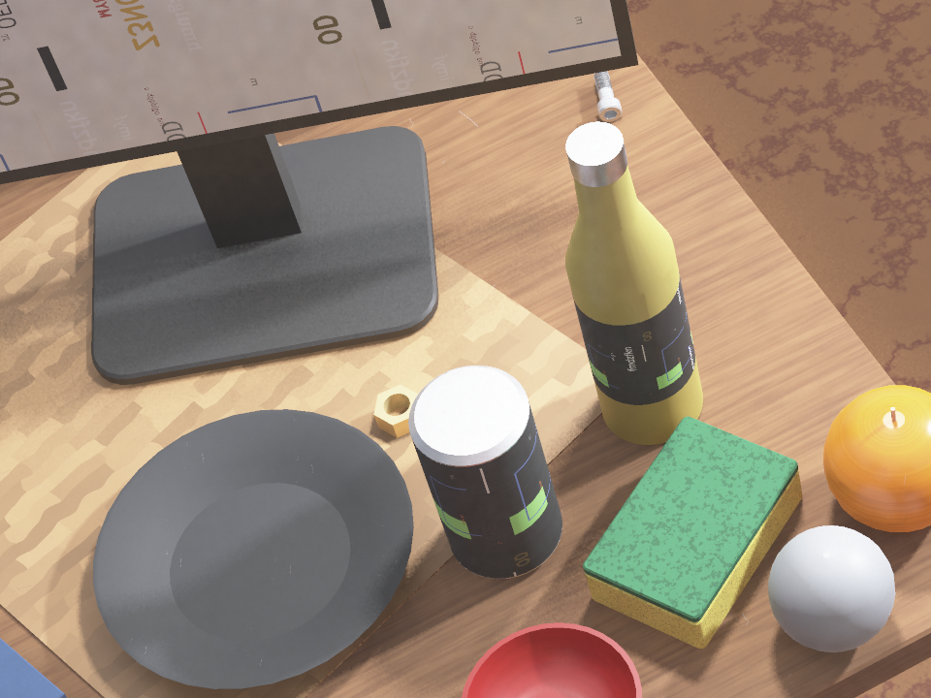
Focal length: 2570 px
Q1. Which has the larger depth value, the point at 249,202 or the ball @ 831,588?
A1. the point at 249,202

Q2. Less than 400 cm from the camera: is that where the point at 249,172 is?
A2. yes

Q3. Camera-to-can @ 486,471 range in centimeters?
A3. 137 cm

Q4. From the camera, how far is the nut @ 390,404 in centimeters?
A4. 154 cm

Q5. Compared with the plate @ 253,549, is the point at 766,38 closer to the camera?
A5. no

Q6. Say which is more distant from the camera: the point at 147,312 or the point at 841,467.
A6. the point at 147,312

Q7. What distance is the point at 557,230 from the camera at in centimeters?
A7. 160 cm

